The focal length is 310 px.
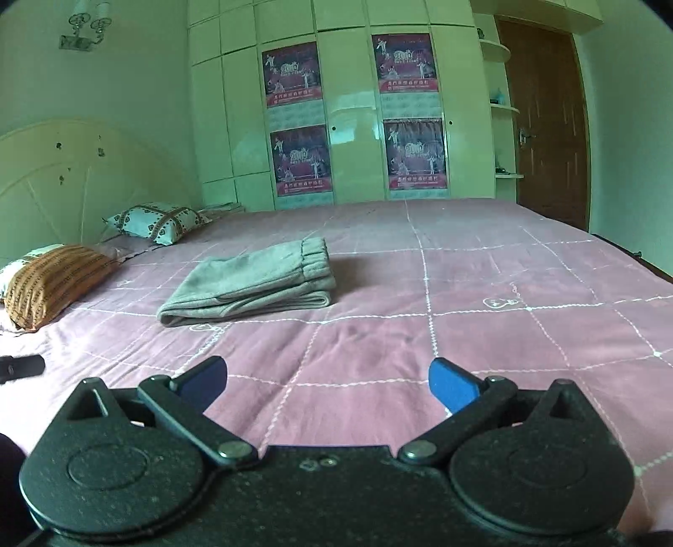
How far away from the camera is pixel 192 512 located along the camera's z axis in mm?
39

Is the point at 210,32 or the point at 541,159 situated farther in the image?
the point at 541,159

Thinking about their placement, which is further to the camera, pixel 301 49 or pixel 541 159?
pixel 541 159

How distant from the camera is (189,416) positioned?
0.069 metres

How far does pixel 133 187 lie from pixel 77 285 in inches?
37.15

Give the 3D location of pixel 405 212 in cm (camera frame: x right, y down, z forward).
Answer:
(25.4, -25.9, 105.9)

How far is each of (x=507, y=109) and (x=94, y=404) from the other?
2390 millimetres

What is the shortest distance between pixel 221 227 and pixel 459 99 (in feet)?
5.169

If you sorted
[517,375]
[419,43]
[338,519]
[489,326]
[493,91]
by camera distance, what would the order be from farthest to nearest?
[493,91]
[419,43]
[489,326]
[517,375]
[338,519]

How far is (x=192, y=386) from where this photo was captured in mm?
100

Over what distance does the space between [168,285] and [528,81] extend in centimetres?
272.3

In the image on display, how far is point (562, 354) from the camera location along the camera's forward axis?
265 mm

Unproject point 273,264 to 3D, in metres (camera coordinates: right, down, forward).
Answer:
(-0.104, -0.040, 0.557)

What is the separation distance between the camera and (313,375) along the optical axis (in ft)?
1.012

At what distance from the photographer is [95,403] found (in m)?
0.072

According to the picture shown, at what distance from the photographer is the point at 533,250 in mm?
581

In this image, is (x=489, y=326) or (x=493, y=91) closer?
(x=489, y=326)

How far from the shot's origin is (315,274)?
48.9cm

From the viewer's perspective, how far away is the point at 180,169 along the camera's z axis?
1.771 m

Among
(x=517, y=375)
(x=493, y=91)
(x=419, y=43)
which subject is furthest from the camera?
(x=493, y=91)

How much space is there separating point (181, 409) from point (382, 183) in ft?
6.400

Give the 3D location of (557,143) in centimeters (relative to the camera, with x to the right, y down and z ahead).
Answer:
(183.3, -116.2, 188.2)

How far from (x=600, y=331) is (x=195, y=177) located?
2.263m
